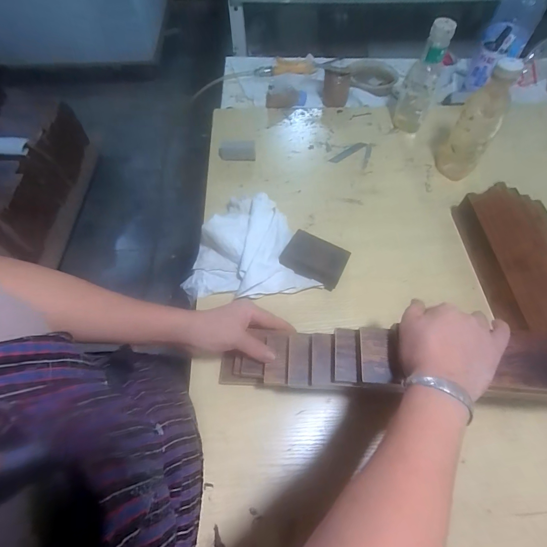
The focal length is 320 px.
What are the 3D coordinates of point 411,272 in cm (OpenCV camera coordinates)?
(23.7, -0.1, 53.7)

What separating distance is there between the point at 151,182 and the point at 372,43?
1.32 m

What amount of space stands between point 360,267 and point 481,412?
0.880 ft

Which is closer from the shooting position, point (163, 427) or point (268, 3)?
point (163, 427)

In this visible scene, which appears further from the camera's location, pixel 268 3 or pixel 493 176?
pixel 268 3

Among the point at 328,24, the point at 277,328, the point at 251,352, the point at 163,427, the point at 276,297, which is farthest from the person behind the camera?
the point at 328,24

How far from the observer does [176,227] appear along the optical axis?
174.9cm

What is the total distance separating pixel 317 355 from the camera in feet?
1.24

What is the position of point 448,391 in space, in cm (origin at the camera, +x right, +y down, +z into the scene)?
(14.6, 9.8, 25.9)

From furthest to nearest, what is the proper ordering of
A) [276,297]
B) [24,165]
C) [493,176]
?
[24,165] → [493,176] → [276,297]

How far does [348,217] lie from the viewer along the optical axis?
1.952ft

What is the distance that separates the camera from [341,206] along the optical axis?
1.992 ft

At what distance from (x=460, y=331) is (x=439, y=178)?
45.9 cm

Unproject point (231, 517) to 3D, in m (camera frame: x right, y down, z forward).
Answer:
(-0.048, 0.286, 0.377)

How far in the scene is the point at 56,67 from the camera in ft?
7.29

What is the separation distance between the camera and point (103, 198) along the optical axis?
1735 mm

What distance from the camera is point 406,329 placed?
1.050 feet

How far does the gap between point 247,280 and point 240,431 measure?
0.685ft

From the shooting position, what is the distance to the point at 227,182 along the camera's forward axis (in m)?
0.66

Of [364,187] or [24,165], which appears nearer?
[364,187]

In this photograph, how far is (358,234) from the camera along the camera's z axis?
57.6 centimetres

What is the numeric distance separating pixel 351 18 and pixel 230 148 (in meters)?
0.99

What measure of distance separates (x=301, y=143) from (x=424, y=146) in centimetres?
26.6
